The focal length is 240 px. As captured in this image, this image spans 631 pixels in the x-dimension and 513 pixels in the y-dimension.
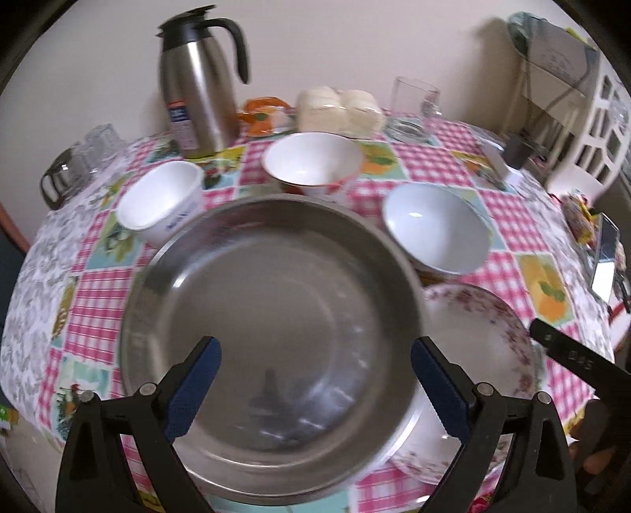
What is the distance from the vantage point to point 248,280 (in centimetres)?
19.8

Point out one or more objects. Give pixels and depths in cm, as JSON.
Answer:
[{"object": "strawberry-patterned bowl", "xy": [311, 166], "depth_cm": 29.3}, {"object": "square white bowl", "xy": [157, 201], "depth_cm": 26.9}, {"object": "large steel plate", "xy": [275, 308], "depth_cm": 18.7}, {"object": "steel thermos jug", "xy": [196, 91], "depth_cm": 26.1}, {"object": "plain white bowl", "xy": [434, 233], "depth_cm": 24.3}, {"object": "floral plate", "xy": [485, 339], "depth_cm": 18.9}]

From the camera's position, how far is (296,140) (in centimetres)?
26.9

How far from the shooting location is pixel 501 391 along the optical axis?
160 mm

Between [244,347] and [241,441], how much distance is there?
73 millimetres

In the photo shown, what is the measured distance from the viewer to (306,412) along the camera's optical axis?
15.0cm

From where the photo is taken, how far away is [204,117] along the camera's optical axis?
0.988ft

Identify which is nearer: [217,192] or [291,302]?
[291,302]

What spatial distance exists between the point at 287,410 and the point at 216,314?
0.10 meters

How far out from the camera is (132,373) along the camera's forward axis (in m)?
0.14

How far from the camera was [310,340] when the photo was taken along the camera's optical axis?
0.17 metres

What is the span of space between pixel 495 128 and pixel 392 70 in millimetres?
384

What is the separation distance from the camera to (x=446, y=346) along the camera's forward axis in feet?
0.63

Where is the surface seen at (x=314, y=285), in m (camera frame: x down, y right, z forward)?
(0.011, 0.000, 0.191)

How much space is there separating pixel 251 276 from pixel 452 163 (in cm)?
38.0

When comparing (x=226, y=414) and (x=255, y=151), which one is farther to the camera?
(x=255, y=151)

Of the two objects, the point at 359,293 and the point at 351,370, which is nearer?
the point at 351,370

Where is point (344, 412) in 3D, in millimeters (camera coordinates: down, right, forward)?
(99, 21, 148)
